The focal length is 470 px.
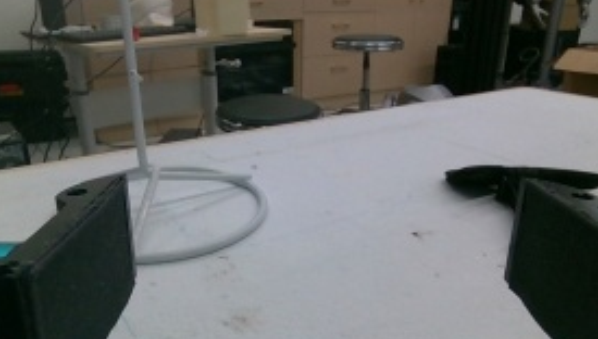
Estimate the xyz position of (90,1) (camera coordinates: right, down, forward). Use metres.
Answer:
(-0.914, -0.736, 2.020)

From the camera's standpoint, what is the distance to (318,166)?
396mm

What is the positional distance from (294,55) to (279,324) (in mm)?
2862

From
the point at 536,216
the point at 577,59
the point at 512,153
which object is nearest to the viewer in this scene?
the point at 536,216

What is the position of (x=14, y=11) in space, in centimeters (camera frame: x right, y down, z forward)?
(-159.2, -88.1, 255.2)

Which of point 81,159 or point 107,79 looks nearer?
point 81,159

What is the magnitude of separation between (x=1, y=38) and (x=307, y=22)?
1.762 meters

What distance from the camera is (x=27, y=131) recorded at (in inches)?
96.66

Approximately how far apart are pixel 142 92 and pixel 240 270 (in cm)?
176.4

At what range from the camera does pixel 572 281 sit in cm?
8.1

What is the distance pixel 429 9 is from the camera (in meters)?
3.358

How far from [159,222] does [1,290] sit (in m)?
0.241

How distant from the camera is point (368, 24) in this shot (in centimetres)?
314.0

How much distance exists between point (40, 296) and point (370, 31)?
3.284 metres

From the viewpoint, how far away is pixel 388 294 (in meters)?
0.228

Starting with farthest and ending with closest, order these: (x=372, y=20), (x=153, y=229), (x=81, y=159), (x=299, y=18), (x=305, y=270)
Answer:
(x=372, y=20) > (x=299, y=18) > (x=81, y=159) > (x=153, y=229) > (x=305, y=270)

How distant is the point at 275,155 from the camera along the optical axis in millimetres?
418

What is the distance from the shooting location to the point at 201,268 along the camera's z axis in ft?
0.808

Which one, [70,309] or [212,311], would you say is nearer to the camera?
[70,309]

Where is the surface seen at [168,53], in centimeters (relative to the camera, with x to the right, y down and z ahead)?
(-64.9, -57.5, 231.4)

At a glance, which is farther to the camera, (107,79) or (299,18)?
(299,18)

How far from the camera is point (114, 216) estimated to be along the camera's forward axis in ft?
0.286

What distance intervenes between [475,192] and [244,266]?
0.188 metres
